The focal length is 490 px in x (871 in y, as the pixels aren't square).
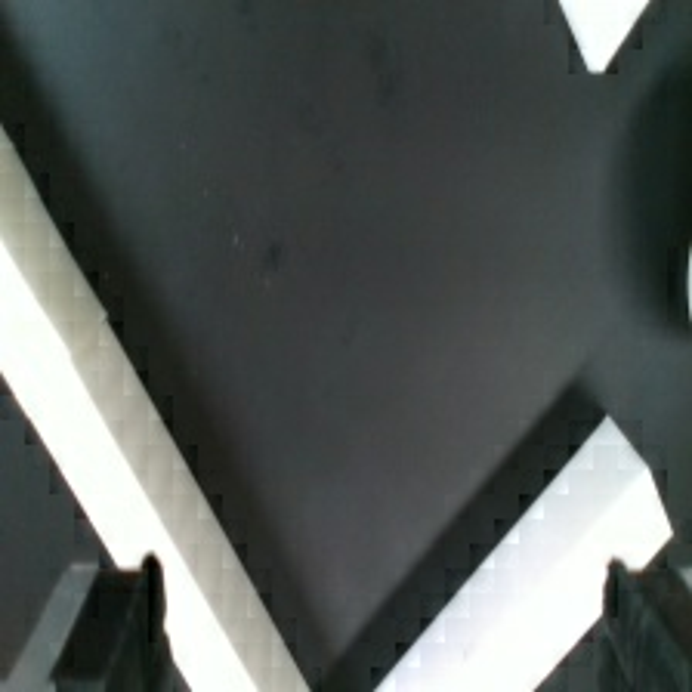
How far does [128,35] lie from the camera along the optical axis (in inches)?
7.16

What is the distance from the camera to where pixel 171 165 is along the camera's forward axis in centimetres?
19.0

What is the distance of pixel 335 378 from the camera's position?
0.208 metres

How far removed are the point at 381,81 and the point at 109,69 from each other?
0.102 meters

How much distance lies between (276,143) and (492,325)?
99mm

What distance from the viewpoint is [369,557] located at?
0.222 metres

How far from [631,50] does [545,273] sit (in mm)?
57

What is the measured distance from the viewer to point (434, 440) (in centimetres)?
21.4

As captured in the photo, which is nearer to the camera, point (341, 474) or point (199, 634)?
point (199, 634)

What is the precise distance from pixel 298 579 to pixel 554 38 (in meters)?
0.166

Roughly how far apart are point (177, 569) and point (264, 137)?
0.324ft

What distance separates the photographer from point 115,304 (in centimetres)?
19.8

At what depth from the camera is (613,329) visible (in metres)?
0.208

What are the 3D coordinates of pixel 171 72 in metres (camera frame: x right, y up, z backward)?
(-0.068, 0.057, -0.185)

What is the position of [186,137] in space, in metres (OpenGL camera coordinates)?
(-0.063, 0.044, -0.189)

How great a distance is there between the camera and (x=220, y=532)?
0.211 metres

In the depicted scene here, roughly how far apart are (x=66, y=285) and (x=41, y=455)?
0.054m

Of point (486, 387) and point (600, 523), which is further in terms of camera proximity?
point (486, 387)

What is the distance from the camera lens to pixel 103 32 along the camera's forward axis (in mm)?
181

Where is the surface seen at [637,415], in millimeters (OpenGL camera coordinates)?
(126, -19, -215)
